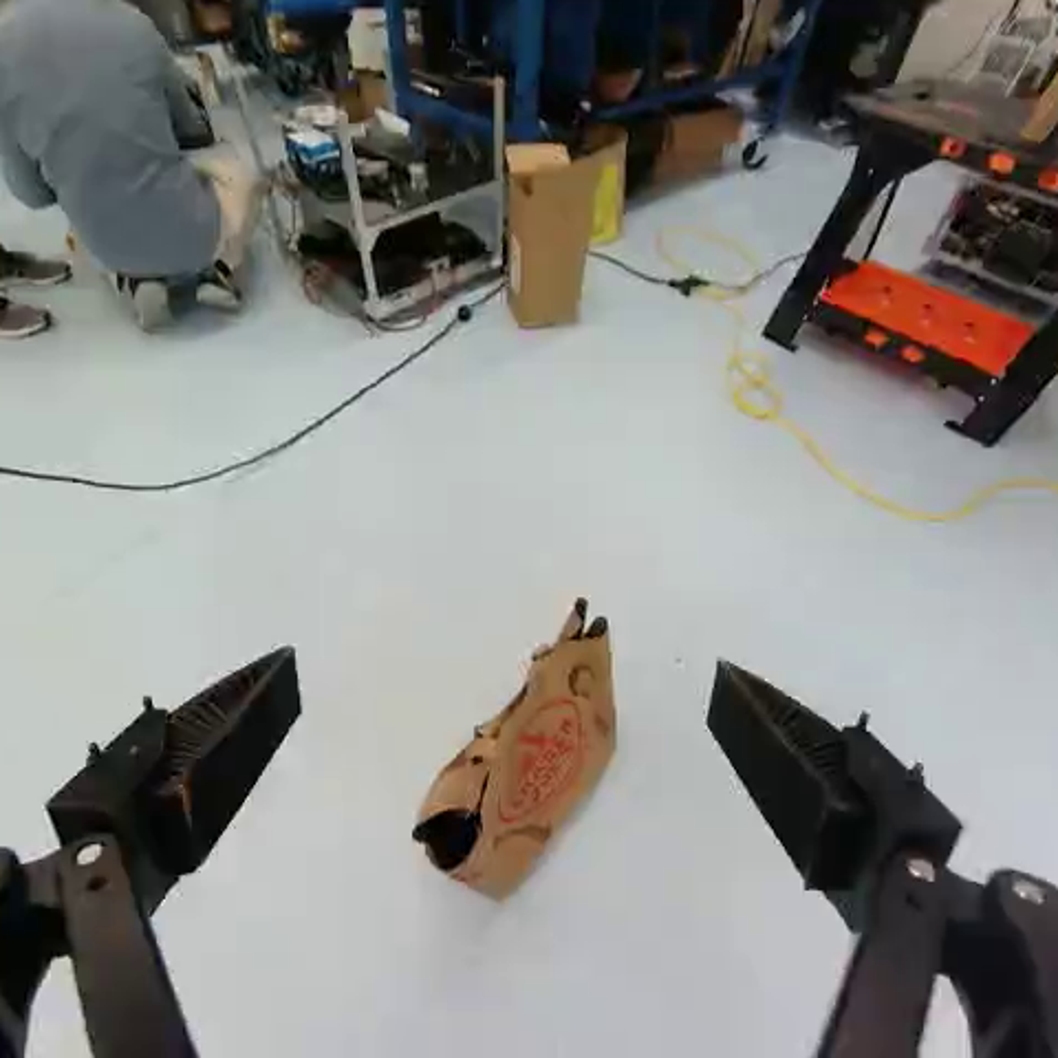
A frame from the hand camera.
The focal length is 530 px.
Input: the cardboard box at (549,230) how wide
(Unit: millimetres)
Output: 231 mm
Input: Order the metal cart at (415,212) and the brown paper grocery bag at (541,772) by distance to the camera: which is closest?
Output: the brown paper grocery bag
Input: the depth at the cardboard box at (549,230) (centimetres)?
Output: 149.1 cm
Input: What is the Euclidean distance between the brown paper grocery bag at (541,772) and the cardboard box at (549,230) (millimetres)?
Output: 1440 mm
